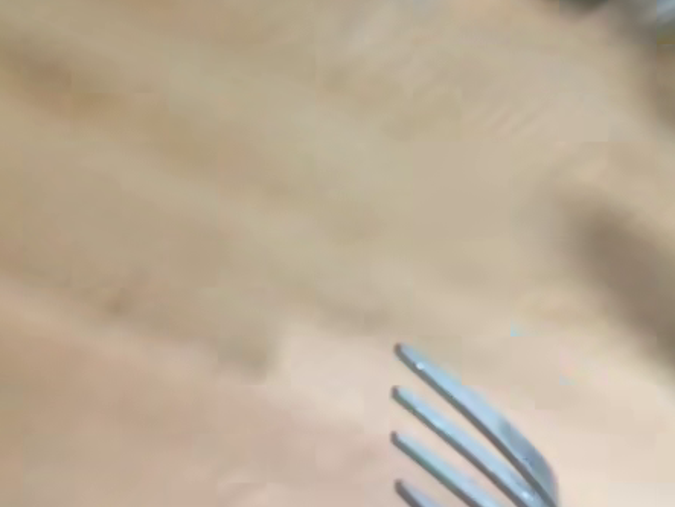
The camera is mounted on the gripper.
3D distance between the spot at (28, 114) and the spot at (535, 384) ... 30 centimeters
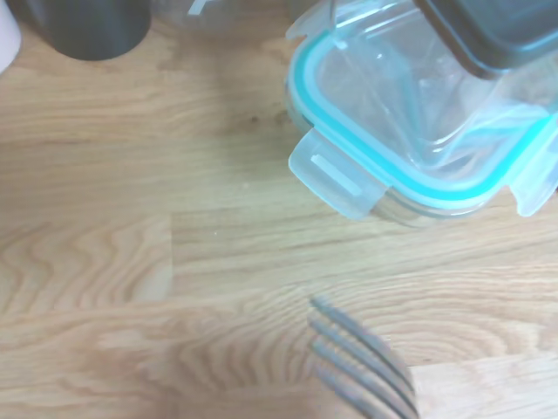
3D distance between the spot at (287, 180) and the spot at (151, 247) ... 9 centimeters
